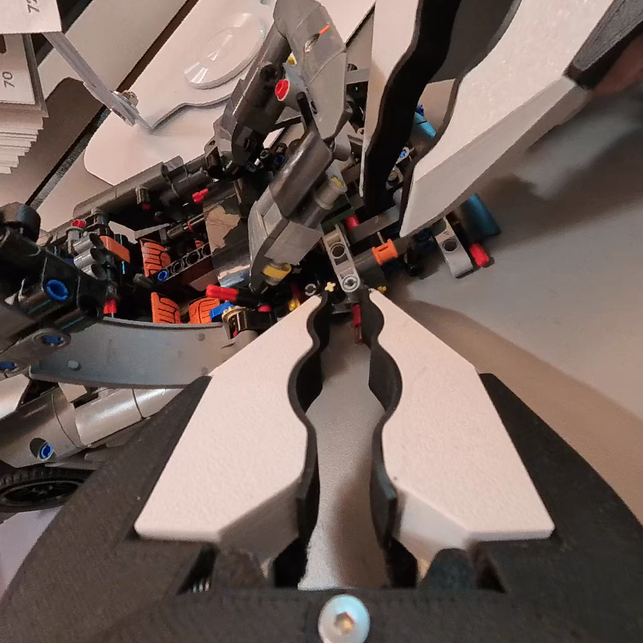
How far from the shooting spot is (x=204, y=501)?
0.068 metres

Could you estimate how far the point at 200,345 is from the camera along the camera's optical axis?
0.484 ft

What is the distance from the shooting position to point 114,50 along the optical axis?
1.244 feet

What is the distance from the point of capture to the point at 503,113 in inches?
3.96

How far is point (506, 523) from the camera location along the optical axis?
0.061 metres

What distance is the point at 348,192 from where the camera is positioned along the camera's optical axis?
162 millimetres

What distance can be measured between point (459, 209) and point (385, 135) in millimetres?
52

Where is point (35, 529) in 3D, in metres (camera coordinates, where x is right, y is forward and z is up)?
(-0.140, 0.209, -0.103)

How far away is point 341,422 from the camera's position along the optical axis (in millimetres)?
162

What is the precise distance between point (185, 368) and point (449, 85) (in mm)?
185

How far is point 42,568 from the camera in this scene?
60mm

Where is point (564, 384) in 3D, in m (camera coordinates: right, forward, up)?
(0.083, 0.134, -0.022)

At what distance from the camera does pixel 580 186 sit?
0.158 m

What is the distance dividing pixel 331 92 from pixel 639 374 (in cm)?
12.7

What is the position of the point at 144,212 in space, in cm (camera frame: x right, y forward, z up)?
(-8.2, 20.3, 5.1)

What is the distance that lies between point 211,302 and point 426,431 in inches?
5.04
